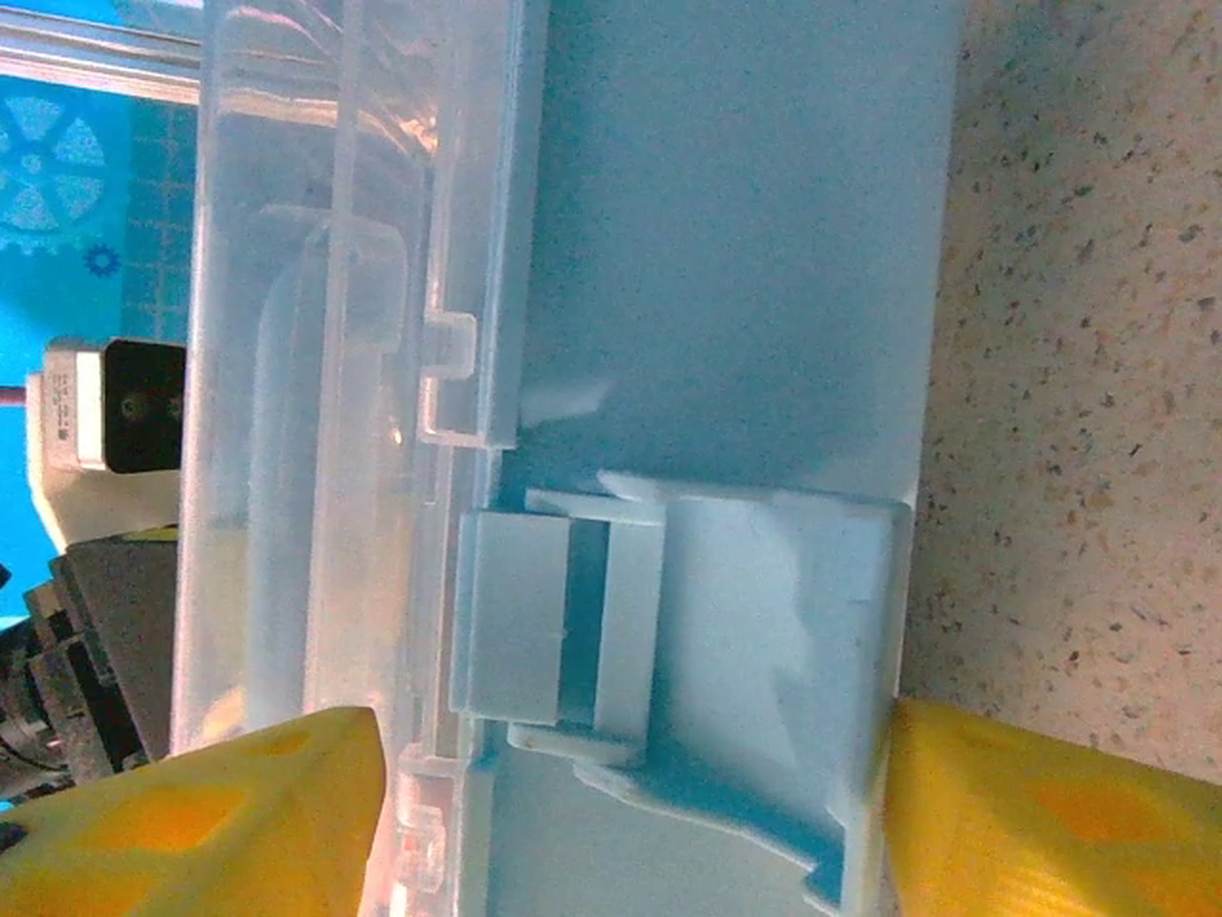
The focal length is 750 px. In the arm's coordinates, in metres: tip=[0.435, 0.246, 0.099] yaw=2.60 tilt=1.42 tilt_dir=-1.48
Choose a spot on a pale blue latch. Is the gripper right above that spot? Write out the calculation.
Pale blue latch: at (631, 612)
Spot straight below the gripper: (624, 743)
Error right in the picture: about 0.009 m
Error up in the picture: about 0.014 m
Picture right, in the arm's axes = (cos(yaw), sin(yaw)) = (cos(2.60), sin(2.60)) = (-0.857, 0.516)
Picture up, in the arm's axes = (-sin(yaw), cos(yaw)) = (-0.516, -0.857)
Move = error right * picture right + error up * picture up = 0.009 * (-0.857, 0.516) + 0.014 * (-0.516, -0.857) = (-0.015, -0.007) m
Target = tip + move = (0.435, 0.246) + (-0.015, -0.007) = (0.420, 0.239) m
Length of the move = sqrt((-0.015)^2 + (-0.007)^2) = 0.017 m
Lined up (within 0.02 m)? 0.017 < 0.02, so yes
